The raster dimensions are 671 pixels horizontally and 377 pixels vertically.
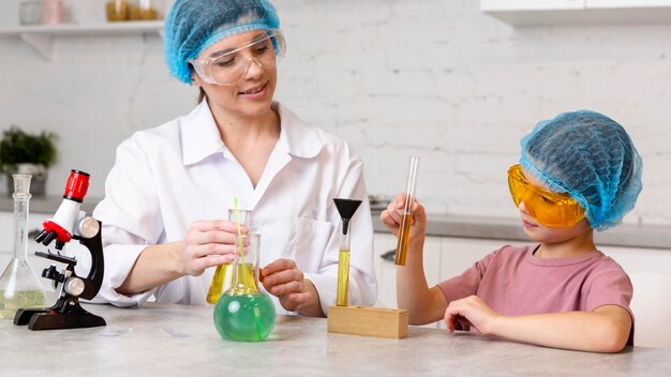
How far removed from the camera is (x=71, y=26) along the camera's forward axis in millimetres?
4184

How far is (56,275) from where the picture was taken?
1703 millimetres

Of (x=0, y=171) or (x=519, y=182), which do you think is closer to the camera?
(x=519, y=182)

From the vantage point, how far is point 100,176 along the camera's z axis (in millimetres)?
4328

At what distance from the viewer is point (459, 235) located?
321 cm

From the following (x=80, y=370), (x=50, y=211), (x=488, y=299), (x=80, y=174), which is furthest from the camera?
(x=50, y=211)

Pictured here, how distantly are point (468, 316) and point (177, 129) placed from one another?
35.6 inches

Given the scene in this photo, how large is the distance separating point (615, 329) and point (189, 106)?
2.88 meters

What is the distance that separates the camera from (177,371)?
1.35 m

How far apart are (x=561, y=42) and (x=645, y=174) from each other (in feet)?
1.91

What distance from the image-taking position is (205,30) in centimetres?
211

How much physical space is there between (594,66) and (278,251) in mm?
1859

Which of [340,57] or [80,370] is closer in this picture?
[80,370]

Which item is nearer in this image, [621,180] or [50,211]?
[621,180]

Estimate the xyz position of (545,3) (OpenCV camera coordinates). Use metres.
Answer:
(0.71, -0.63, 3.27)

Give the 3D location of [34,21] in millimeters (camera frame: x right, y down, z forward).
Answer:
(-1335, -740, 4273)

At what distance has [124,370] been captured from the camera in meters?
1.36

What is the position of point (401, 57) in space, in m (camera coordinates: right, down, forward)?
(0.26, -0.52, 3.84)

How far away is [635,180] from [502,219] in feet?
5.66

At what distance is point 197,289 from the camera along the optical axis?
2146mm

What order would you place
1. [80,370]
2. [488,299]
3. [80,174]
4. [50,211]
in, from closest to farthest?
[80,370] < [80,174] < [488,299] < [50,211]

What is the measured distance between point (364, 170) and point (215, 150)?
1.77 meters

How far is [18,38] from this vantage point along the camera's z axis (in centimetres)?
446
